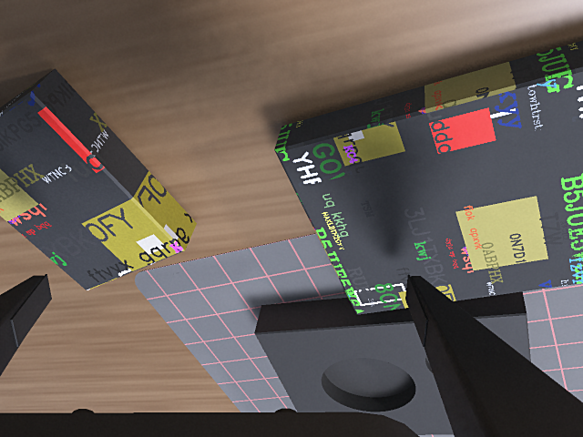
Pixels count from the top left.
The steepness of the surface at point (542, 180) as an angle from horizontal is 0 degrees.
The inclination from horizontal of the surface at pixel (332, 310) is 90 degrees.
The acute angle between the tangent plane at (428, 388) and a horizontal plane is 0 degrees.
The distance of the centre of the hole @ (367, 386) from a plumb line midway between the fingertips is 9 cm.
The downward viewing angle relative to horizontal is 48 degrees.
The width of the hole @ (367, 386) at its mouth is 4 cm.
